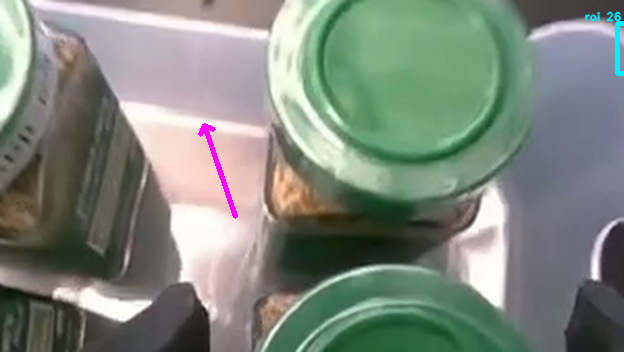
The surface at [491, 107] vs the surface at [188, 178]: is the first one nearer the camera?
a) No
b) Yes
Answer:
b
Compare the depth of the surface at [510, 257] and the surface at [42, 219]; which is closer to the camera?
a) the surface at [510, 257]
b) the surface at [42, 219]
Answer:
b
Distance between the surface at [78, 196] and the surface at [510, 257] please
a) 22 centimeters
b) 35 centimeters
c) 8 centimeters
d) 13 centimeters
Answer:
d
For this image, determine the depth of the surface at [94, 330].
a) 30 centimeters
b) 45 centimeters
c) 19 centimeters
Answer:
c
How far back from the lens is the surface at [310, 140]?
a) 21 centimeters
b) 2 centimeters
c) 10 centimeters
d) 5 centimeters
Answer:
c
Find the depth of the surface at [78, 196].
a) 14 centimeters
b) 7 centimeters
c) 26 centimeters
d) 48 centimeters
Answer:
a
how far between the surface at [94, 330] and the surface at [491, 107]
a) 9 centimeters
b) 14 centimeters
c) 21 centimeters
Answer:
b
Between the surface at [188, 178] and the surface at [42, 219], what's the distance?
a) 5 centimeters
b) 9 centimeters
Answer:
b
